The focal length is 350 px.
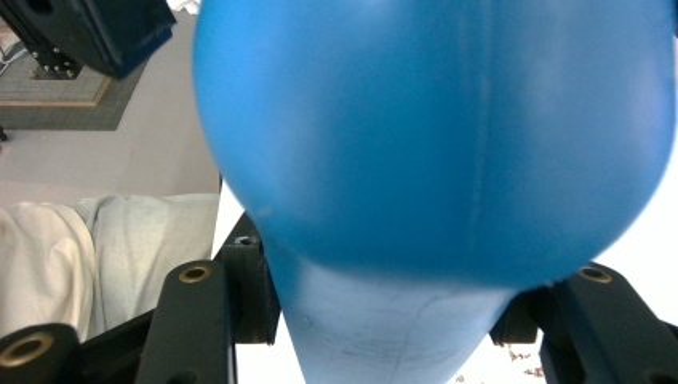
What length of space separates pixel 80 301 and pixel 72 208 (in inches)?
5.07

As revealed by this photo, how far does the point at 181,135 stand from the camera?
1177 millimetres

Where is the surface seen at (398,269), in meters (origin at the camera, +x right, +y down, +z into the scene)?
(0.009, 0.012, 0.051)

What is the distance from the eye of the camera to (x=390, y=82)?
0.132ft

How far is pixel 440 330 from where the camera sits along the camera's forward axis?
0.223ft

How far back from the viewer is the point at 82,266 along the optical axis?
0.38 metres

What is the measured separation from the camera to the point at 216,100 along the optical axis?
0.05 meters

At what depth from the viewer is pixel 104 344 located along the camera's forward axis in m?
0.06

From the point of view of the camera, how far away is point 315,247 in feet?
0.17

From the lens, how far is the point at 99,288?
39.3 centimetres

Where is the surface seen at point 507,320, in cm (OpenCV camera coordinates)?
(3.9, 3.0, 8.0)

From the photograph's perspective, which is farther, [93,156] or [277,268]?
[93,156]

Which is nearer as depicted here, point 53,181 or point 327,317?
point 327,317

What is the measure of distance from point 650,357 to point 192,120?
131.4 centimetres

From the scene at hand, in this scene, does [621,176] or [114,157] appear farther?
[114,157]

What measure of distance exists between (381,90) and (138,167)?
1.25 metres

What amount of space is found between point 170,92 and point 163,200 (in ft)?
3.20
